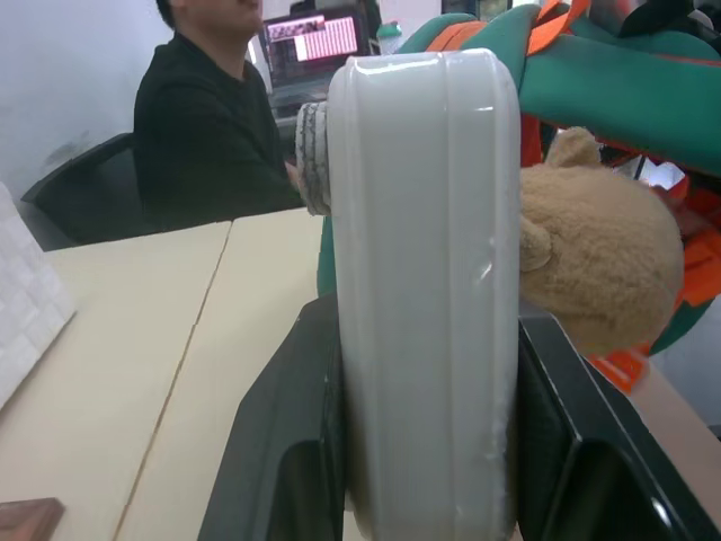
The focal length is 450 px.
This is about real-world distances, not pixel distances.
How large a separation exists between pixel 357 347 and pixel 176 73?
904 mm

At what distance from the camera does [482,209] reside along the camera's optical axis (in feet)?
0.20

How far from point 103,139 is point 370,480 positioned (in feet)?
3.40

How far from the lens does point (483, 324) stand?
62 mm

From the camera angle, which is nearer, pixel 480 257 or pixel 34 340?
pixel 480 257

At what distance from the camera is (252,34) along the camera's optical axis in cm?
87.5

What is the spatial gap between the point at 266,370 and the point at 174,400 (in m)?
0.37

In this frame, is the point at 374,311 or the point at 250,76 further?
the point at 250,76

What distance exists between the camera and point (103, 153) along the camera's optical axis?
867 millimetres

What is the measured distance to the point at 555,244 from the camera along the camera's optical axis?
0.418ft

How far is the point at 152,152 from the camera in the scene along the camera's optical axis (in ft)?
2.67

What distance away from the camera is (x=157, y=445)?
0.35 m

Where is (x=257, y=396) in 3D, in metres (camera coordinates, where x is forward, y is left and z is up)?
(0.060, 0.014, -0.017)

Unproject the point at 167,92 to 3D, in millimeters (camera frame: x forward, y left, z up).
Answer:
(802, 352, 328)

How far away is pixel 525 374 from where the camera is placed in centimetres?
6.5

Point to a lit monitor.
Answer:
(317, 40)

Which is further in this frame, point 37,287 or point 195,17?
point 195,17

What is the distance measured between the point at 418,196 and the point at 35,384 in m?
0.51
